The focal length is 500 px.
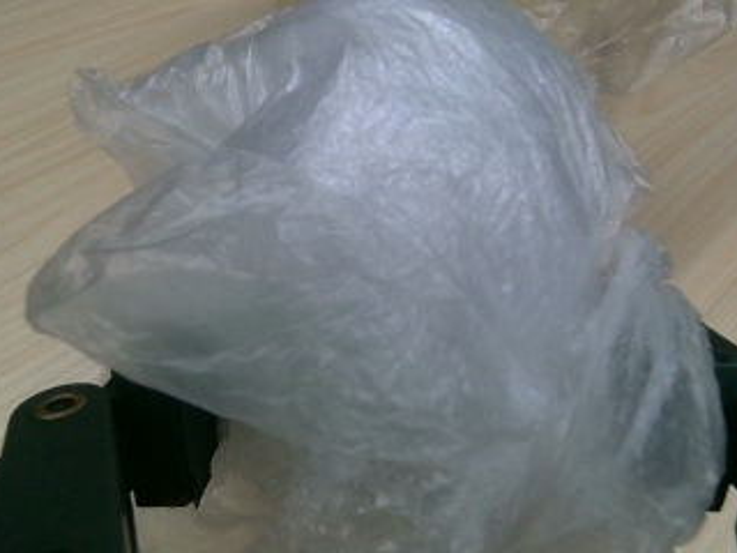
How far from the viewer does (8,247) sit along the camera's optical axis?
218 mm

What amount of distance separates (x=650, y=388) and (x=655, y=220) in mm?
210

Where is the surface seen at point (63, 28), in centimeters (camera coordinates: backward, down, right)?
(-30.2, -15.2, -18.7)

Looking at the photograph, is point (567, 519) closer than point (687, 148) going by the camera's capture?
Yes

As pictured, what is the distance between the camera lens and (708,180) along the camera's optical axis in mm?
268

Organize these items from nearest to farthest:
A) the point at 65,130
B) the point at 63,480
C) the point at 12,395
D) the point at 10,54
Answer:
the point at 63,480, the point at 12,395, the point at 65,130, the point at 10,54

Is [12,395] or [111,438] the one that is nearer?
[111,438]

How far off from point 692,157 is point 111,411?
0.31 metres

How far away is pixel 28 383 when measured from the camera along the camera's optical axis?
0.19m

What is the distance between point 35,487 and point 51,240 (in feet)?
0.66

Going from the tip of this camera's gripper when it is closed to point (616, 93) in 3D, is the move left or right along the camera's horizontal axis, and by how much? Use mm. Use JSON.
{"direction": "right", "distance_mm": 141}

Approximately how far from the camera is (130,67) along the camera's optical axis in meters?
0.29

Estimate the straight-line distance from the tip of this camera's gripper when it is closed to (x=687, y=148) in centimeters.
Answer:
25.1

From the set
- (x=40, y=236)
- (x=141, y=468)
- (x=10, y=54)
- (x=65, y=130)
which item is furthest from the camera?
(x=10, y=54)

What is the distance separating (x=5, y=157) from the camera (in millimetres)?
245

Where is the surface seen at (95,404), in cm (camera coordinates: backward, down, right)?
(-6.7, 1.7, -3.7)

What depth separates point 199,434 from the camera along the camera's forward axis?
0.255ft

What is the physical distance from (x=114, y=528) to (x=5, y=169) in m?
0.26

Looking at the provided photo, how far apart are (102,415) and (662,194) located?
0.28m

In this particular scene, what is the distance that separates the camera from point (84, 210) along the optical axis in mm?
230

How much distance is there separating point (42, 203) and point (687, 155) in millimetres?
334

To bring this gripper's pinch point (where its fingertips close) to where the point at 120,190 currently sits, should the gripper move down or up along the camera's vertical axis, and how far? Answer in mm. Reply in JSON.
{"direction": "up", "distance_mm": 49}

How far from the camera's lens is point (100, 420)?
6.4 centimetres

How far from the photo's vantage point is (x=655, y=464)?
0.07m

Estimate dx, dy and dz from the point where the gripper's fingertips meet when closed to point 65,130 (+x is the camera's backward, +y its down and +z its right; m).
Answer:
(-0.144, -0.084, -0.166)

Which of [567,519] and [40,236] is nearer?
[567,519]

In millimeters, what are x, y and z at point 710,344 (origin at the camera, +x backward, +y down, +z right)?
(-78, 11, 54)
